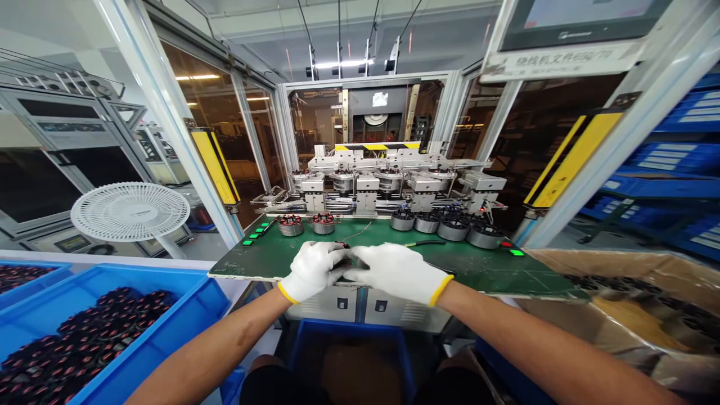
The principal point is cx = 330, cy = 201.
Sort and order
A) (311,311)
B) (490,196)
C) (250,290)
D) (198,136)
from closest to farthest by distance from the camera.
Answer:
(198,136)
(490,196)
(250,290)
(311,311)

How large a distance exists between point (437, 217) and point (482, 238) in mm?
110

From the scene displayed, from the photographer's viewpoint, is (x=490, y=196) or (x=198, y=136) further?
(x=490, y=196)

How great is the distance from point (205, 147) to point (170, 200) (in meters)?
0.43

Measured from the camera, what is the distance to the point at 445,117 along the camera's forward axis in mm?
941

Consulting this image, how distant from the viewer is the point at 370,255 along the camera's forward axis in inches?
10.33

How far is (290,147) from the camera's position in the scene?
1139mm

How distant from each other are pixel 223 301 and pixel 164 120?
1.968 ft

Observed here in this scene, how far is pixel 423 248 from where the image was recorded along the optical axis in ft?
1.43

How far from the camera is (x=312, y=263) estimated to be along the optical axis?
30.2 cm

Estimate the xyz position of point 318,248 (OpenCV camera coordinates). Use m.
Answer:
(-0.023, 0.115, 0.327)

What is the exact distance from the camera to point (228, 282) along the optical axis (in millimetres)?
557

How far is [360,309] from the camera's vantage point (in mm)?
789

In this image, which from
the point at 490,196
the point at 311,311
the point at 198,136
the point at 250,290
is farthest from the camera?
the point at 311,311

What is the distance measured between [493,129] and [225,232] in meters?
1.09

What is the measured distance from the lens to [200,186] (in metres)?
0.49

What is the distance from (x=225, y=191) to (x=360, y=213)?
1.340 ft

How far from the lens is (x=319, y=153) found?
713 millimetres

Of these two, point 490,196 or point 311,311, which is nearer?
point 490,196

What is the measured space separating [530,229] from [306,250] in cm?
60.4

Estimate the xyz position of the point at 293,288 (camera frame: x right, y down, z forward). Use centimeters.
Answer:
(-6.2, 19.4, 29.8)

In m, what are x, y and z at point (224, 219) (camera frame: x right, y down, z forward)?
(-0.337, 0.072, 0.560)
